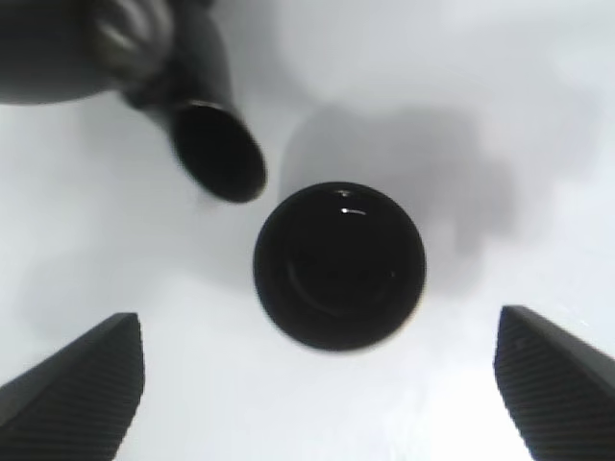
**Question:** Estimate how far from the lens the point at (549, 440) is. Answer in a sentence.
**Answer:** The depth of the point at (549, 440) is 3.8 in.

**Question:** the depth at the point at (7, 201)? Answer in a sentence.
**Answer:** In this image, the depth of the point at (7, 201) is roughly 7.2 in.

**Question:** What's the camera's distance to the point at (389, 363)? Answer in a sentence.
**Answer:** Measured from the camera, the point at (389, 363) is 6.7 in away.

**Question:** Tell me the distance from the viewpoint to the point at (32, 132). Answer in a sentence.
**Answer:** The image puts the point at (32, 132) at a depth of 7.2 in.

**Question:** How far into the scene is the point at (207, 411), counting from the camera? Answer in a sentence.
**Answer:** From the look of it, the point at (207, 411) is 6.8 in from the camera.

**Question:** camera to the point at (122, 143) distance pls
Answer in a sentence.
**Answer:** Seen from the camera, the point at (122, 143) lies at a depth of 7.2 in.

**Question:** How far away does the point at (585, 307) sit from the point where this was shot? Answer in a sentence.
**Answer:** The image puts the point at (585, 307) at a depth of 6.6 in.

